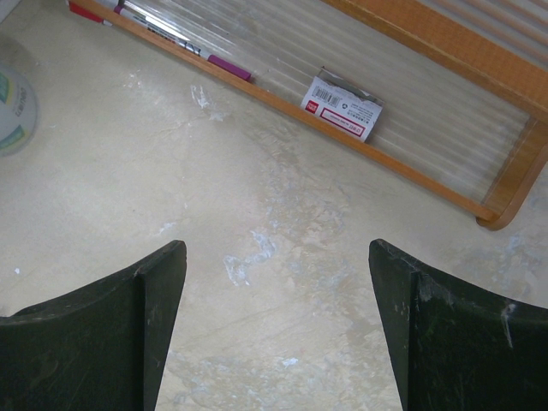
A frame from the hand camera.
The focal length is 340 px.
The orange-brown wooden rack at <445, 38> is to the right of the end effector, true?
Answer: Yes
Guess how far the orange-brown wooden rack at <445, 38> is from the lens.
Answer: Looks like 6.7 inches.
